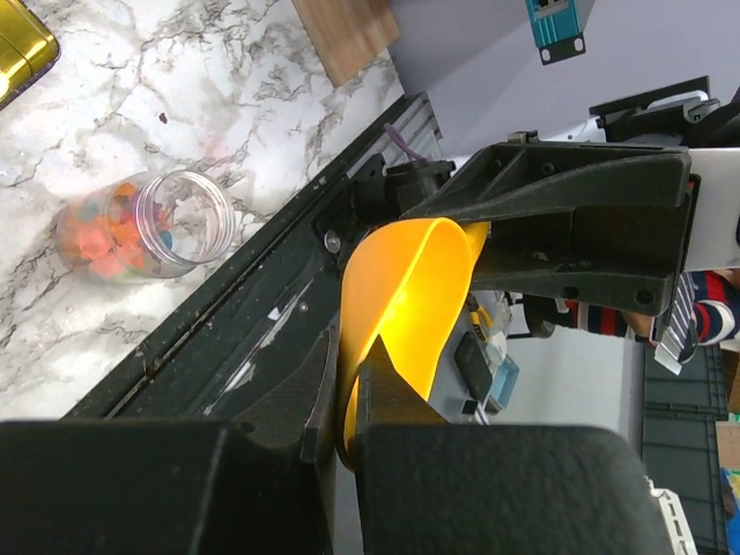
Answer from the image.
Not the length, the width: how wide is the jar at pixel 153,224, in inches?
Roughly 2.8 inches
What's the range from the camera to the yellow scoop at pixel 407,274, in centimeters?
Roughly 13.9 centimeters
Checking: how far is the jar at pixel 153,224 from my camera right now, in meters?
Roughly 0.269 meters
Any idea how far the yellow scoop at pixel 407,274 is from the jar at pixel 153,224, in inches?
Roughly 7.7 inches
